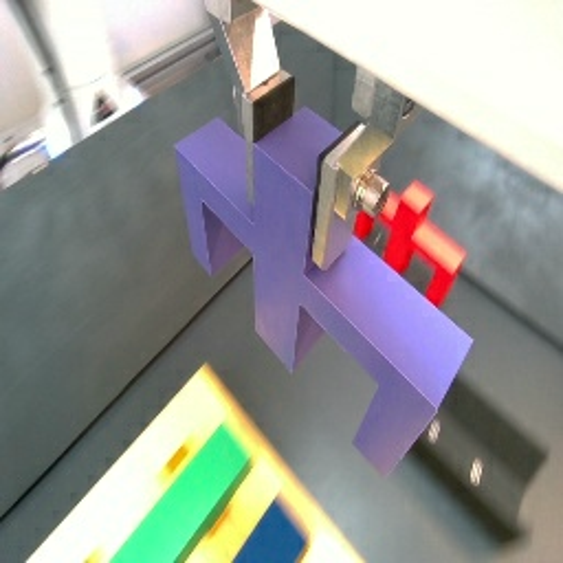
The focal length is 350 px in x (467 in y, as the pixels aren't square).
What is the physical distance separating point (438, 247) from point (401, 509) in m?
0.245

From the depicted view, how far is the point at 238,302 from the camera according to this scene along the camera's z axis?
485 millimetres

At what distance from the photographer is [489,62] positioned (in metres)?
0.062

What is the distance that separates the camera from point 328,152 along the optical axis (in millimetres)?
116

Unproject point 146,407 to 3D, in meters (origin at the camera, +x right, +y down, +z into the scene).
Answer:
(-0.154, 0.111, 0.411)

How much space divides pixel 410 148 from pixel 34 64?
534 mm

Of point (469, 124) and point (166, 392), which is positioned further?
point (166, 392)

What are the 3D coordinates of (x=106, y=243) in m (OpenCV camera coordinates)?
(-0.196, -0.036, 0.400)

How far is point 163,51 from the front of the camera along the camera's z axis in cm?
88.8

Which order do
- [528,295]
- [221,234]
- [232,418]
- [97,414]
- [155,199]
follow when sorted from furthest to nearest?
[528,295]
[155,199]
[97,414]
[232,418]
[221,234]

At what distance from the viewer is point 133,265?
417mm

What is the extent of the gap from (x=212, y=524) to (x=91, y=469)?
0.166m

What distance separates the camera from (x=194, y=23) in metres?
0.951

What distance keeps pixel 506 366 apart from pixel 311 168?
43.9cm

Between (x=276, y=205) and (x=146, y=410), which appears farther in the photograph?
(x=146, y=410)

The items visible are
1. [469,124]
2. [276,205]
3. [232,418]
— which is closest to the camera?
[469,124]

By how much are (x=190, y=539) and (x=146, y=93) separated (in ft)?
2.680

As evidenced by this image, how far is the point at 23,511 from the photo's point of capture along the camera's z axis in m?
0.356

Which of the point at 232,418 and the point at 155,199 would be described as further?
the point at 155,199

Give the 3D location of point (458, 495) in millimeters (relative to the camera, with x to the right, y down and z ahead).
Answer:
(190, 165, 353)

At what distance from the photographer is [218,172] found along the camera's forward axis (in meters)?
0.181

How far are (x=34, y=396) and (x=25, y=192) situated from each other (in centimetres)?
16.2

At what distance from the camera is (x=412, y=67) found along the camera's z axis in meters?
0.071
